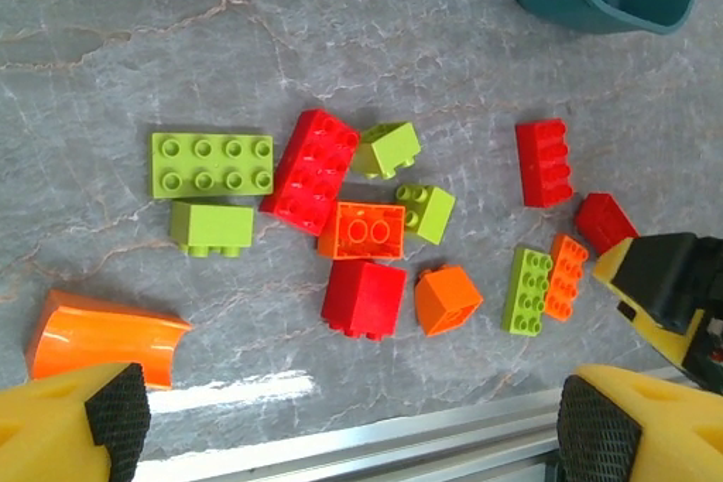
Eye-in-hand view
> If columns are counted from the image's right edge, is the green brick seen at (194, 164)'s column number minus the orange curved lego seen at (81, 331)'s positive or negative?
Negative
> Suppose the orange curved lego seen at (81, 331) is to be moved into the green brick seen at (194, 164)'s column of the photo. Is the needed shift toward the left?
No
